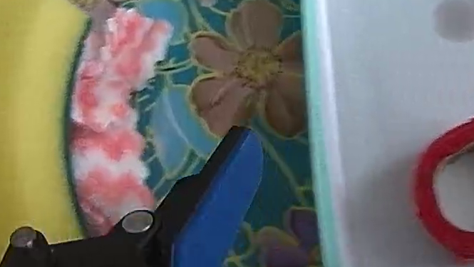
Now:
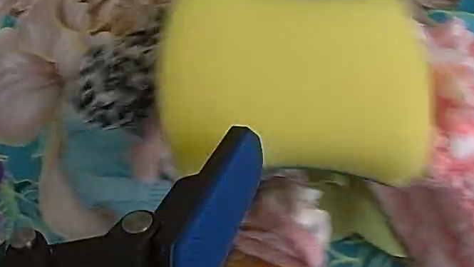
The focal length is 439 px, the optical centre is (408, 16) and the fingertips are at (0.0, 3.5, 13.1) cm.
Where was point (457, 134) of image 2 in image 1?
[79, 151]
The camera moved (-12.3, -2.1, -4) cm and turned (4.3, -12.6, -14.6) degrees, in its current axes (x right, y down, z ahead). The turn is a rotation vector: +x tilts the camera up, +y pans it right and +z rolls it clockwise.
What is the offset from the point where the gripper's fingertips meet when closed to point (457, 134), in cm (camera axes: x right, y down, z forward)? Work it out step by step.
Same point in image 1: (79, 151)
Lens distortion: too large to triangulate
Depth ≈ 17.7 cm
Right of the camera = (x − centre x) × depth ÷ focal length = (457 − 408) × 17.7 ÷ 439 = 2.0 cm
Down from the camera = (y − centre y) × depth ÷ focal length = (134 − 16) × 17.7 ÷ 439 = 4.8 cm
Offset = (right, down, depth) − fingertips = (2.0, 4.8, 17.7) − (0.0, 3.5, 13.1) = (2.0, 1.3, 4.6) cm
Would closing now pinch that exact spot? no
